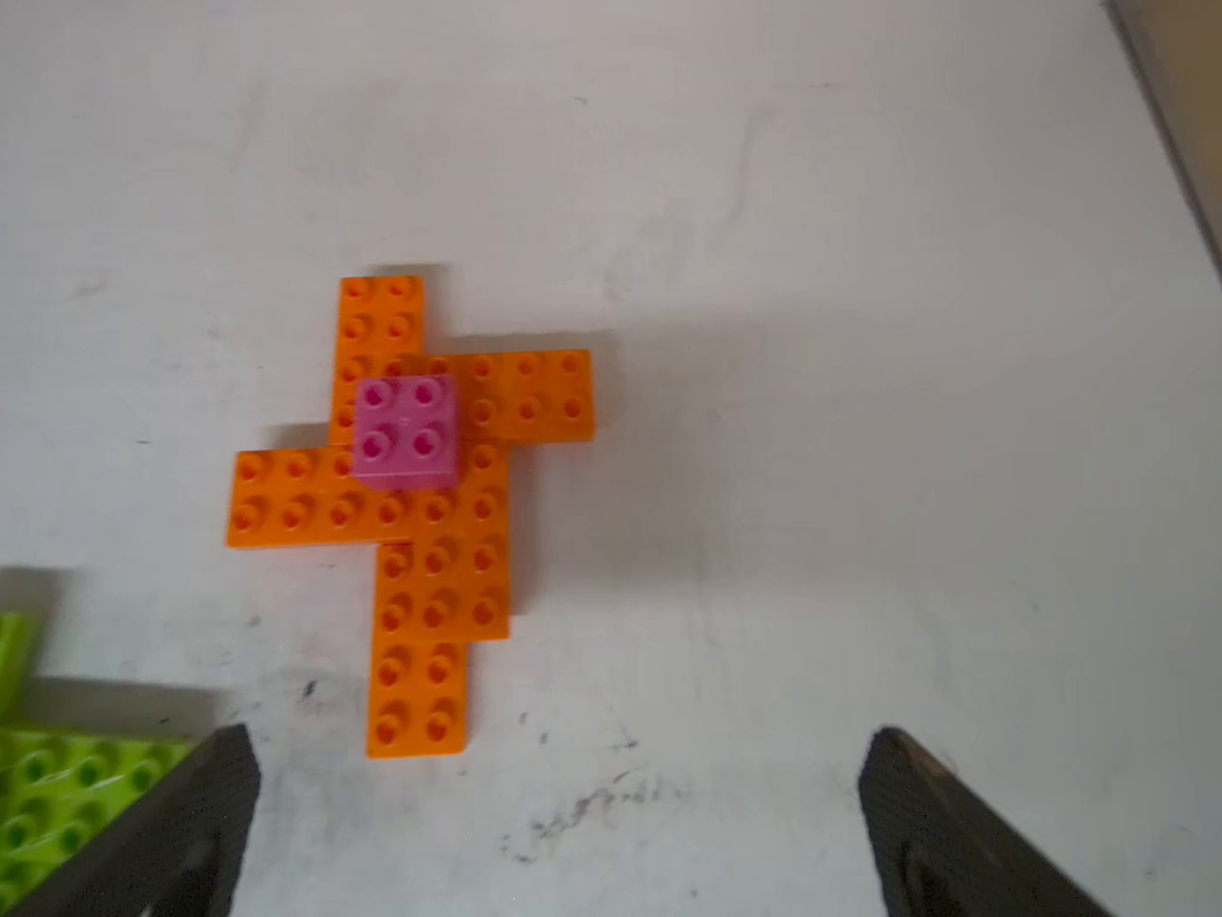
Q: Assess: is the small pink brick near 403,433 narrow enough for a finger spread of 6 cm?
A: Yes.
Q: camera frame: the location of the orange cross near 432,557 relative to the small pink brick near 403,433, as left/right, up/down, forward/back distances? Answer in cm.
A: right 0.8; down 4.0; forward 0.8
